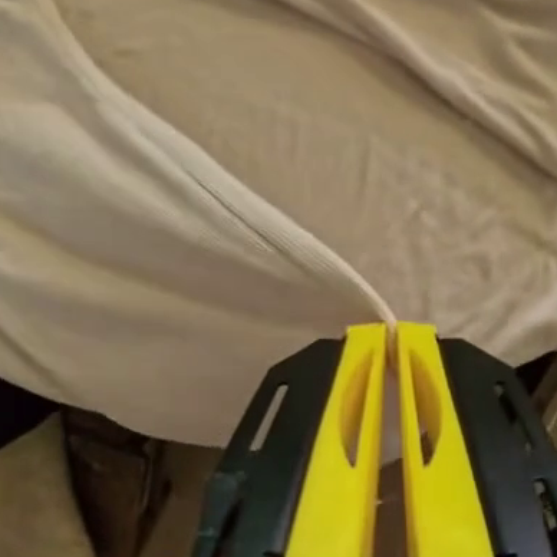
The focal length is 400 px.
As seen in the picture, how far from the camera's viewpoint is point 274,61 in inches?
11.56

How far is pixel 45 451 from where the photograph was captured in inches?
24.56

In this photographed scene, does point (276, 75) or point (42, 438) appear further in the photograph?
point (42, 438)

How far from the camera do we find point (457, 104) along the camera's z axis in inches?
10.92

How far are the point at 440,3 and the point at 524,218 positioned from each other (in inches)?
7.74

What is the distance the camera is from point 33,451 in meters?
0.604

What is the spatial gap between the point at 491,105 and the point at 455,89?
33 millimetres

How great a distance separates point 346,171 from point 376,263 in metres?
0.073

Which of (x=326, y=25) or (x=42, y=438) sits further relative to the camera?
(x=42, y=438)

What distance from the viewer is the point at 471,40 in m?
0.274

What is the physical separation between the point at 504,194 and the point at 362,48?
0.539 ft

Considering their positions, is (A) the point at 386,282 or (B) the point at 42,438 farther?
(B) the point at 42,438

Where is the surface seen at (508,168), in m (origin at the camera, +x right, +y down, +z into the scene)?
(0.181, -0.095, 0.282)

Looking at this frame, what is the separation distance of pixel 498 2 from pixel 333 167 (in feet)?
0.674

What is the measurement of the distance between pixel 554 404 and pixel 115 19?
1.032 m

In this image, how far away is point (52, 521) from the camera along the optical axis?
627 mm

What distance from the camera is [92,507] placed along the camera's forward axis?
2.347 ft

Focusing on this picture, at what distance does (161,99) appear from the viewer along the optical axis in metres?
0.299

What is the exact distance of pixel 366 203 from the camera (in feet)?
0.958

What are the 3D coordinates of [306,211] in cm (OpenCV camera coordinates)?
(1.9, -4.9, 29.5)

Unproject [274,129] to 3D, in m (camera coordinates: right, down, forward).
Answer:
(-0.006, -0.111, 0.295)
